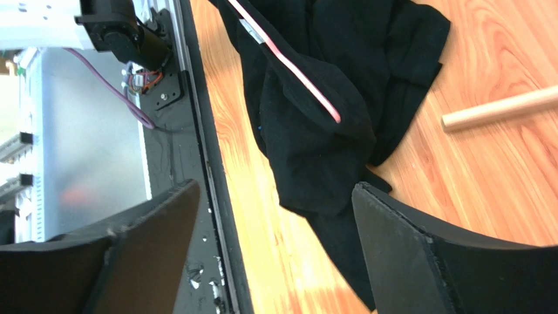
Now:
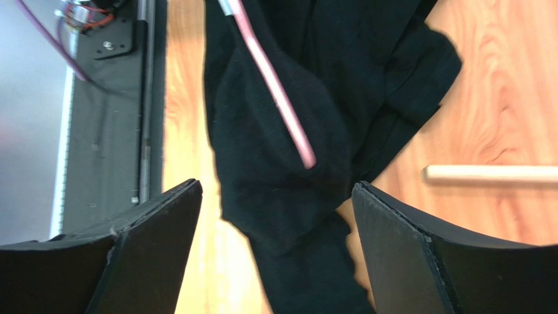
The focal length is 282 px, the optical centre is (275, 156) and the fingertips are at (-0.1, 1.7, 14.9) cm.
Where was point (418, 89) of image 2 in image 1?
[417, 56]
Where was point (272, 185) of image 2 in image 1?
[317, 151]
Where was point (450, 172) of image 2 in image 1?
[464, 116]
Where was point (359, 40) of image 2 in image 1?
[355, 33]
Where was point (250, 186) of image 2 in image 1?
[301, 158]
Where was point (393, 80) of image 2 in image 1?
[394, 55]
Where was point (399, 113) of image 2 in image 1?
[407, 81]
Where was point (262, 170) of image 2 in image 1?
[307, 140]
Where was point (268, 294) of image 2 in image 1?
[333, 259]
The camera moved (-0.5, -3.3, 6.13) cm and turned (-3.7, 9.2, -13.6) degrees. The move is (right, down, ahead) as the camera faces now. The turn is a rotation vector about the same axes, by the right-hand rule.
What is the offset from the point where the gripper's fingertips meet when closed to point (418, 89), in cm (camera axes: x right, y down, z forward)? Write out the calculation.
Same point in image 1: (417, 56)
Lens distortion: small
Without the rotation = (417, 56) rotated by (3.7, -9.2, 13.6) degrees = (387, 73)
Parallax in x = 387 - 418 = -31 px
Pixels from centre = 387 - 275 = 112 px
Depth = (focal length × move right - pixels from centre × move ahead) / parallax = (282 × (-0.5) - 112 × 6.13) / (-31) = (-141 - 686.56) / (-31) = -827.56 / (-31) = 26.7 cm
Right of the camera ≈ 13.7 cm
Down from the camera ≈ -6.4 cm
From the fingertips = (right, down, depth) - fingertips = (13.7, -6.4, 26.7) - (-0.1, 1.7, 14.9) = (13.8, -8.1, 11.8) cm
Between the fingers? no
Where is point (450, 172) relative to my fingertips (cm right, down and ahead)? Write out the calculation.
Same point in image 1: (464, 116)
Lens distortion: small
Without the rotation = (464, 116) rotated by (3.7, -9.2, 13.6) degrees = (411, 139)
Parallax in x = 411 - 450 = -39 px
Pixels from centre = 411 - 275 = 136 px
Depth = (focal length × move right - pixels from centre × move ahead) / parallax = (282 × (-0.5) - 136 × 6.13) / (-39) = (-141 - 833.68) / (-39) = -974.68 / (-39) = 25.0 cm
Right of the camera ≈ 15.7 cm
Down from the camera ≈ 1.5 cm
From the fingertips = (right, down, depth) - fingertips = (15.7, 1.5, 25.0) - (-0.1, 1.7, 14.9) = (15.8, -0.2, 10.1) cm
Between the fingers? no
